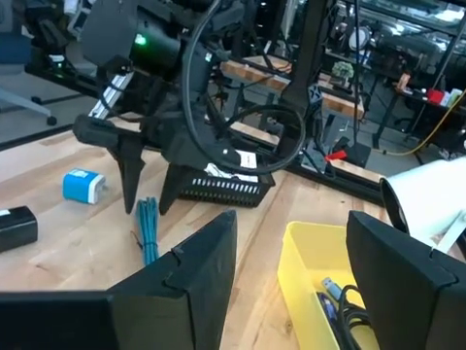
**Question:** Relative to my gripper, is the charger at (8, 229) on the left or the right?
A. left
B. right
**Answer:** A. left

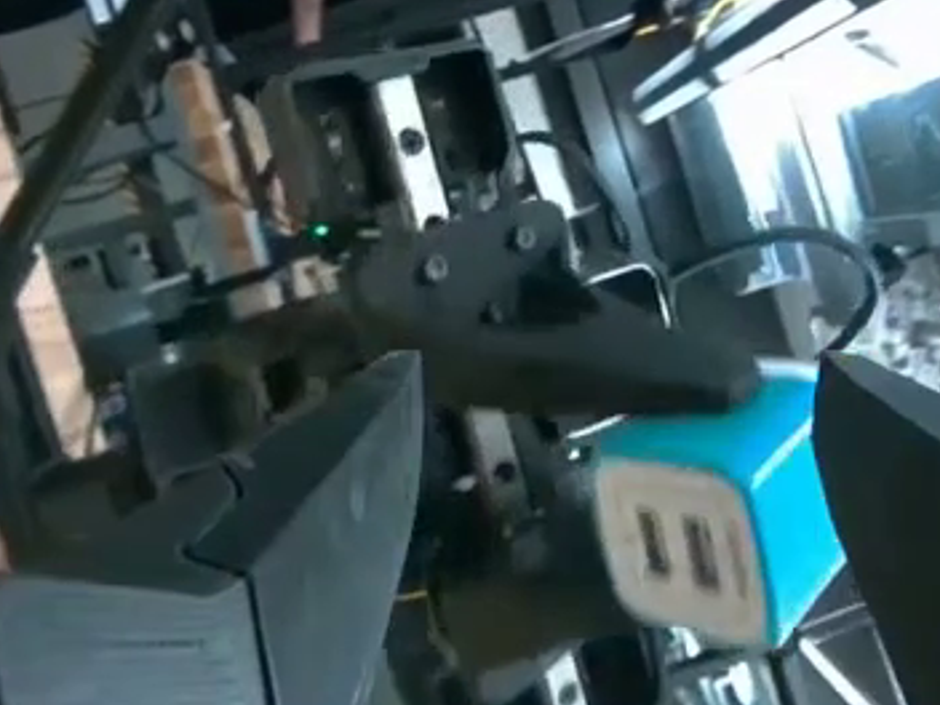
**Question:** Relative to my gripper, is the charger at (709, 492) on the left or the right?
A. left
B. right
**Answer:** B. right

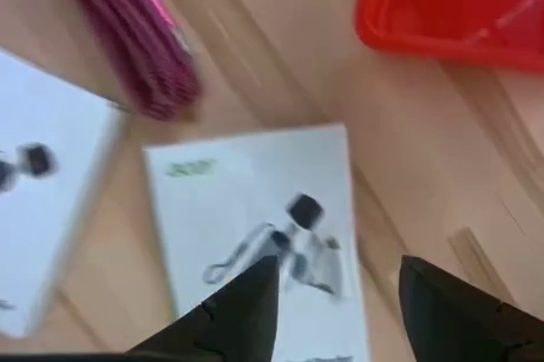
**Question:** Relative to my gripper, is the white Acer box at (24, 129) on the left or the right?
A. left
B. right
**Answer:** A. left

